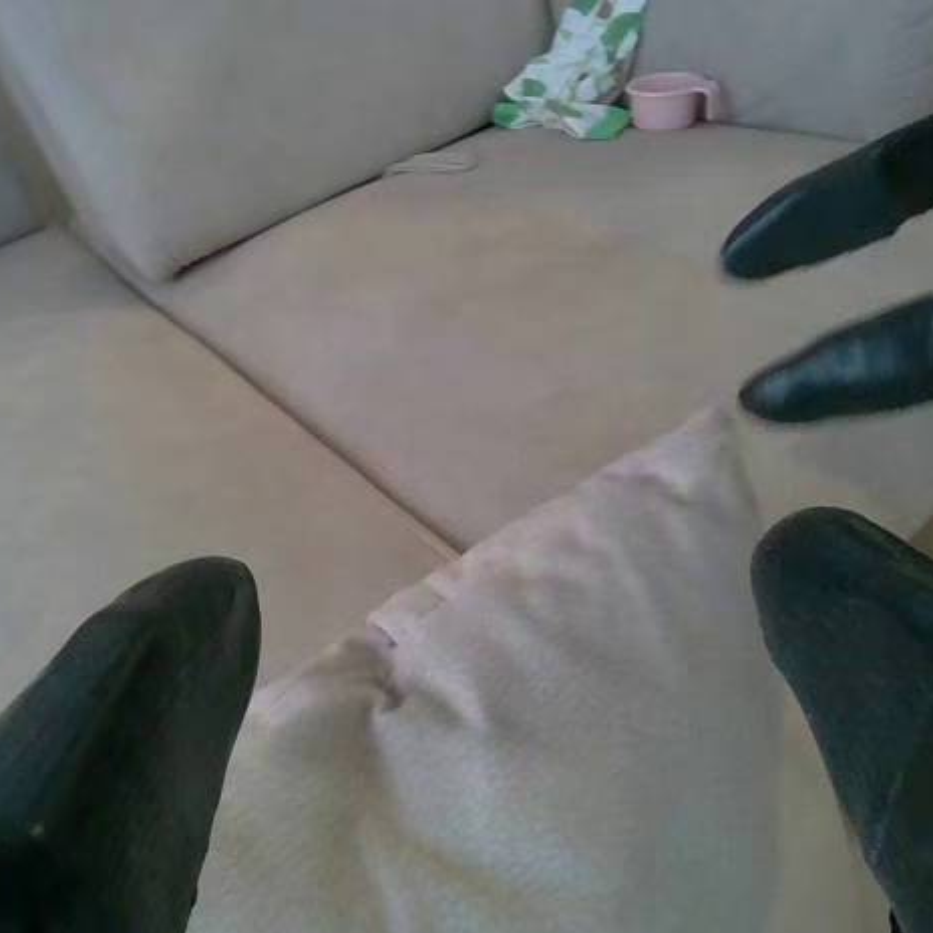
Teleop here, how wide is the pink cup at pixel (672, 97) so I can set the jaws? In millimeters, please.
about 92 mm
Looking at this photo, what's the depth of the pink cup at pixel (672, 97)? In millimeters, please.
about 824 mm
